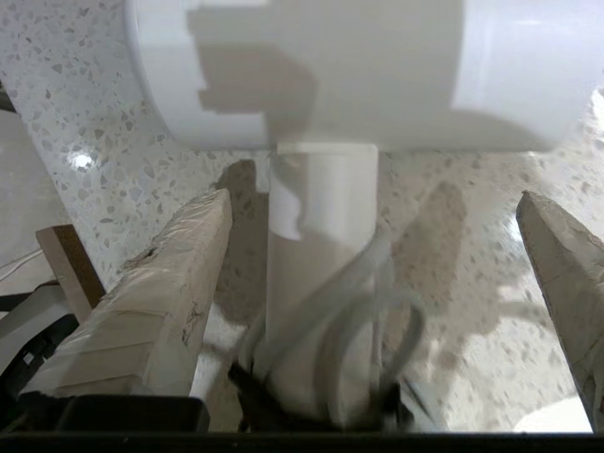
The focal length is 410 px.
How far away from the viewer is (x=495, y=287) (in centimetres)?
17.1

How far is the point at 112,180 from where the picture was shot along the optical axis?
0.637 ft

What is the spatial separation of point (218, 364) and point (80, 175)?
0.352ft

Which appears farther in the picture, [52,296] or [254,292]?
[52,296]

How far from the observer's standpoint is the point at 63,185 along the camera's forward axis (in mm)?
197

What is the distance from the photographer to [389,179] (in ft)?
0.570

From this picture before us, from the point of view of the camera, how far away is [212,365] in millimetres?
182

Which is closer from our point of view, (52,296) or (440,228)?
(440,228)

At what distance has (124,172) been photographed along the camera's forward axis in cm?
19.3

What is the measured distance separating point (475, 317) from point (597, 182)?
8.1 centimetres

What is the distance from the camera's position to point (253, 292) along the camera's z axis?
18.2cm

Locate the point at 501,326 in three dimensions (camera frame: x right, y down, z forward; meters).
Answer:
(0.088, 0.044, 0.170)

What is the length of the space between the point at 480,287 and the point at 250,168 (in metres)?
0.115

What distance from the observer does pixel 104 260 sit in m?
0.195

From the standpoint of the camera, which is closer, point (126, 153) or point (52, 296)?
point (126, 153)

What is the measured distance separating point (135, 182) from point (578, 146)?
0.199 m

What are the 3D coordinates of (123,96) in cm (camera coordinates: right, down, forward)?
(-8.0, -5.9, 19.1)

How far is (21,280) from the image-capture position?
1046mm

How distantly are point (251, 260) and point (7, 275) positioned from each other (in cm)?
110.5

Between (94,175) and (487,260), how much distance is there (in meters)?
0.182

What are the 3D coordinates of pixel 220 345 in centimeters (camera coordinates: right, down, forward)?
(-3.6, 5.3, 18.3)
